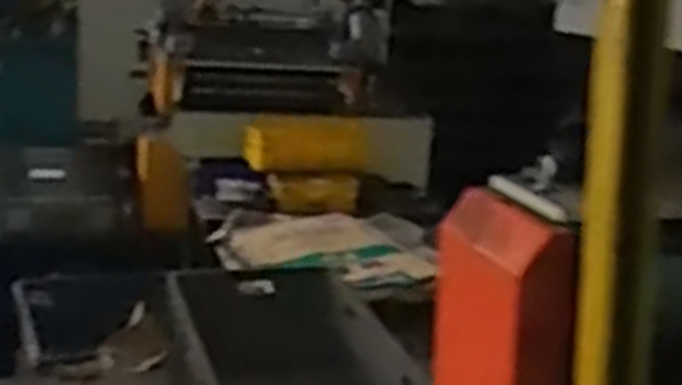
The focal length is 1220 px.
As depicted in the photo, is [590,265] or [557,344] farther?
[557,344]

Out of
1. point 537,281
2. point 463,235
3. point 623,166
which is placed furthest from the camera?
point 463,235

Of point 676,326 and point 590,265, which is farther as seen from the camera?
point 676,326

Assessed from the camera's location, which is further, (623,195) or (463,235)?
(463,235)

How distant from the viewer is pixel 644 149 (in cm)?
111.7

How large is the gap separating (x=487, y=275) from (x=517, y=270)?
2.90 inches

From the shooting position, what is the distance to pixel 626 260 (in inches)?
45.10

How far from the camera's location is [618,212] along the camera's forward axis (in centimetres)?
113.6

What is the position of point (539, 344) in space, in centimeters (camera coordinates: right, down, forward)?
(22.4, 17.1, 138.2)

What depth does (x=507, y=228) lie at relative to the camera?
4.640 ft

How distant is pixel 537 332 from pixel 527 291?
49mm

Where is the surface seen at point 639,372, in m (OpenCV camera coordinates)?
(0.286, 0.172, 1.172)

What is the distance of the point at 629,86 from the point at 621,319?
0.730 ft

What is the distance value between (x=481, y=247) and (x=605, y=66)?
39.7cm

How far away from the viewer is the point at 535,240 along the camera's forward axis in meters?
1.37

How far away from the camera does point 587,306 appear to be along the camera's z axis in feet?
3.86

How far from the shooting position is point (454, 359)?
1562 mm

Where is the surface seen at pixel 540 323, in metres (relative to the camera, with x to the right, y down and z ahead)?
(0.226, 0.147, 1.381)

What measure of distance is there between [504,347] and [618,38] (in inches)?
17.47

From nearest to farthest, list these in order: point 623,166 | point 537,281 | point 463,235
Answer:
point 623,166 < point 537,281 < point 463,235

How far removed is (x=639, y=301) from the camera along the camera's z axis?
115.9 cm

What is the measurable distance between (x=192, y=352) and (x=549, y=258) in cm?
115.0

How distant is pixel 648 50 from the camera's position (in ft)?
3.60
